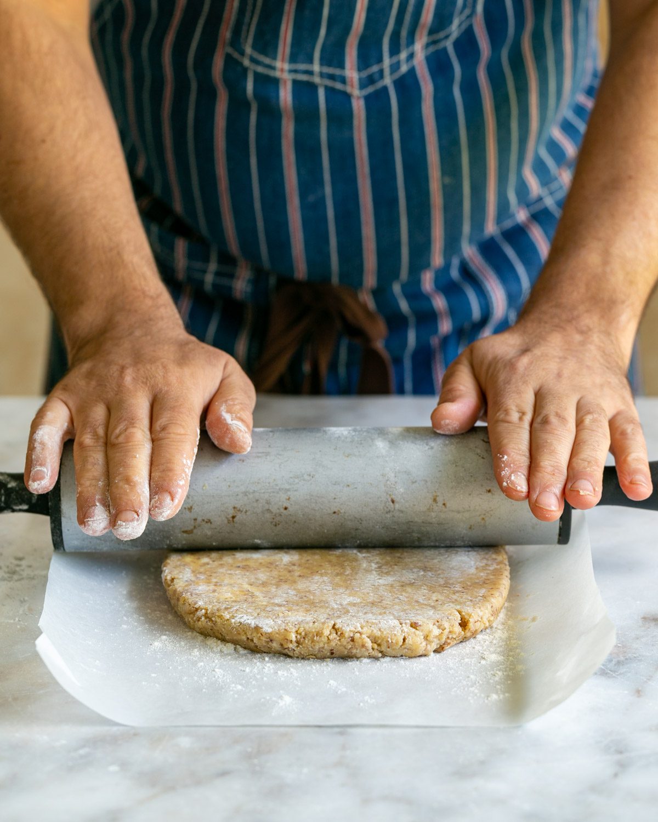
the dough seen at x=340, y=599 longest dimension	17.7 centimeters
